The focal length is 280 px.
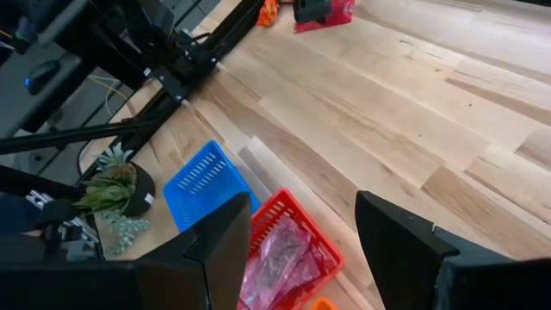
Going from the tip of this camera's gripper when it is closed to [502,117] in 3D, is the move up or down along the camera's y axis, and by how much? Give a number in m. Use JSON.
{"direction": "up", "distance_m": 0.062}

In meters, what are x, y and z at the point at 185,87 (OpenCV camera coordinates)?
(-0.202, -0.146, 0.590)

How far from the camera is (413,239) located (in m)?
0.068

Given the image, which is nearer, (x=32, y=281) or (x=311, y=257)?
(x=32, y=281)

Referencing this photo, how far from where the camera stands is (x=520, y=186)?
28.1 centimetres

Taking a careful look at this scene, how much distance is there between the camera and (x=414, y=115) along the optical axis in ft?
1.188

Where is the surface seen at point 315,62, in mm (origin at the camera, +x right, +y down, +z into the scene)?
(59, -161, 480)

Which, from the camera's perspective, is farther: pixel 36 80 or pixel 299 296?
pixel 36 80

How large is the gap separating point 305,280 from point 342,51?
0.355 meters

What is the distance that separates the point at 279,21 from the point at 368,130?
32.8 centimetres

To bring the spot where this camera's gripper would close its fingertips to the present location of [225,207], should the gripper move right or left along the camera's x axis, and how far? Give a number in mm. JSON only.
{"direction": "left", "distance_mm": 28}

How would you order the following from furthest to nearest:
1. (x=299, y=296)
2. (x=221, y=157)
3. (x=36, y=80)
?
1. (x=36, y=80)
2. (x=221, y=157)
3. (x=299, y=296)

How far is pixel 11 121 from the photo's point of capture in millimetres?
868

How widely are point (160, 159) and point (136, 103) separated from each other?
22.5 centimetres

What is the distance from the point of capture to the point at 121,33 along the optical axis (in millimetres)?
935

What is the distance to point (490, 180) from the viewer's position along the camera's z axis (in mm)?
295

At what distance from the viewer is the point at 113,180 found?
445 millimetres

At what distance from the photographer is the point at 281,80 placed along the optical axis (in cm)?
49.9

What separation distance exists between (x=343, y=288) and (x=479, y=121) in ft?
0.818

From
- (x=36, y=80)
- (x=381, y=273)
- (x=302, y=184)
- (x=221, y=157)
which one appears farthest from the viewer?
(x=36, y=80)

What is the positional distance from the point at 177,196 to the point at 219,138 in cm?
13.1

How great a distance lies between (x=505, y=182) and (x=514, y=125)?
0.068 metres

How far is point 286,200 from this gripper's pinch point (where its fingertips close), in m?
0.238

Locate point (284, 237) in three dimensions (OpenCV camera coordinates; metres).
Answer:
(0.004, 0.100, 0.345)

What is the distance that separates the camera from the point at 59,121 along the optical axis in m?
2.741

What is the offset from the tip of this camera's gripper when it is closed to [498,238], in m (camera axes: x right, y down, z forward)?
(0.204, 0.063, 0.163)

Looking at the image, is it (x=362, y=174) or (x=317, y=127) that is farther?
(x=317, y=127)
